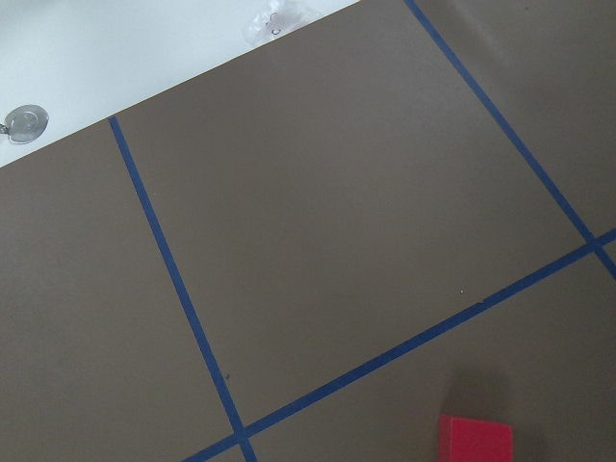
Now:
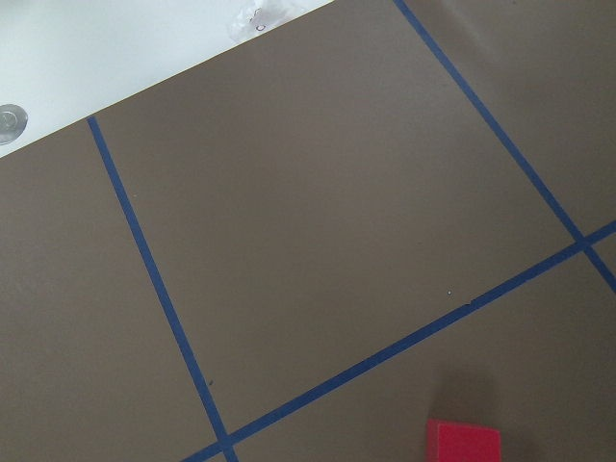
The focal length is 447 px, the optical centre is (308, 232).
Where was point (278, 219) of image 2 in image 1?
[294, 218]
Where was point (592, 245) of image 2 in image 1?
[603, 246]
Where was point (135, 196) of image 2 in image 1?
[154, 195]
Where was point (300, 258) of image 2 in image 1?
[316, 256]
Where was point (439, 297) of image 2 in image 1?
[452, 296]
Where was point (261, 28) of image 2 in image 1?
[276, 32]
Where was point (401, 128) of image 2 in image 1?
[415, 130]
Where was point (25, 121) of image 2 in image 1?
[46, 121]
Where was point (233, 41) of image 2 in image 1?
[249, 45]
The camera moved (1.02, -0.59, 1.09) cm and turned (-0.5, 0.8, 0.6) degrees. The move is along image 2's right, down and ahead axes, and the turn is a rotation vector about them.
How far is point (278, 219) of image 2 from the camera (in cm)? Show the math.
In image 1: (294, 218)
Lens distortion: small
Without the rotation = (294, 218) rotated by (0.5, -0.8, -0.6) degrees = (288, 214)
Disparity in x = 288 - 278 = 10 px
Pixels from centre = 288 - 308 = -20 px
Depth = (focal length × move right - pixels from centre × move ahead) / disparity = (447 × 1.02 - (-20) × 1.09) / 10 = (455.94 - (-21.8)) / 10 = 477.74 / 10 = 47.8 cm
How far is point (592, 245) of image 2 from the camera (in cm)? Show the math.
In image 1: (603, 246)
Lens distortion: small
Without the rotation = (603, 246) rotated by (0.5, -0.8, -0.6) degrees = (594, 239)
Disparity in y = 239 - 245 = -6 px, too small to triangulate
Estimated depth ≈ 45.2 cm
